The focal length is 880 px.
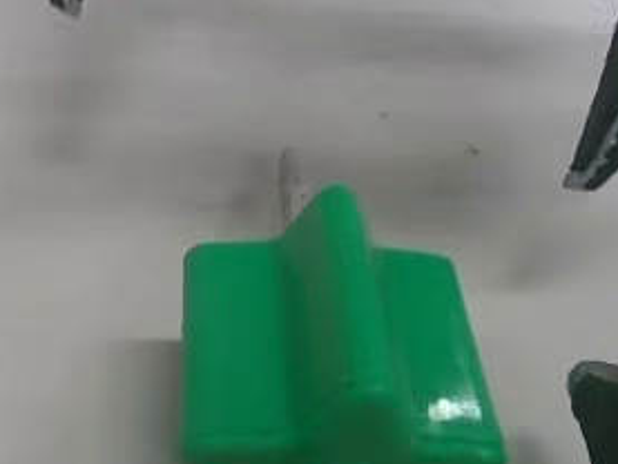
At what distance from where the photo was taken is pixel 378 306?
8.6cm

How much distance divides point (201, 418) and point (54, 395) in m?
0.034

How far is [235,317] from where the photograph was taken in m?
0.090

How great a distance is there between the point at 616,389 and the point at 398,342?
0.024m

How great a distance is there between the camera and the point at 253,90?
160 millimetres

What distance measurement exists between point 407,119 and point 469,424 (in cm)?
8.5

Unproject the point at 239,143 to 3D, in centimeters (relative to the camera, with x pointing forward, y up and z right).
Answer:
(14.9, 1.5, -1.2)

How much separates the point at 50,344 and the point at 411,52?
95 millimetres

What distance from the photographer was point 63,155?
0.141 meters

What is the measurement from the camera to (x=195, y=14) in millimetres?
173

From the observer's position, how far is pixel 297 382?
8.4cm

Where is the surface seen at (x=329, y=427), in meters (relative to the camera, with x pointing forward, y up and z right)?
(0.079, -0.018, 0.002)

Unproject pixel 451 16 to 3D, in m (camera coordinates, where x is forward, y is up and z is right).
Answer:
(0.187, 0.043, 0.028)

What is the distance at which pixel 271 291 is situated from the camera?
9.3cm

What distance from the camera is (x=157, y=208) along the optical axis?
0.135m

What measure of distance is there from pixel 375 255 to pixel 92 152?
64 mm

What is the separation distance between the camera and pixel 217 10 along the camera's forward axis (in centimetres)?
17.6

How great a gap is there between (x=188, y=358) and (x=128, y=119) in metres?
0.073
